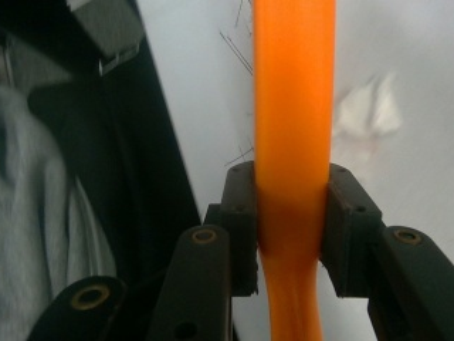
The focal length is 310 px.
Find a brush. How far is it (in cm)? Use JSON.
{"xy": [292, 107], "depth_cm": 8.3}
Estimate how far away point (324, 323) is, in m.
0.172
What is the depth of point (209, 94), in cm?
20.5
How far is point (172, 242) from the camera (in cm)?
20.5
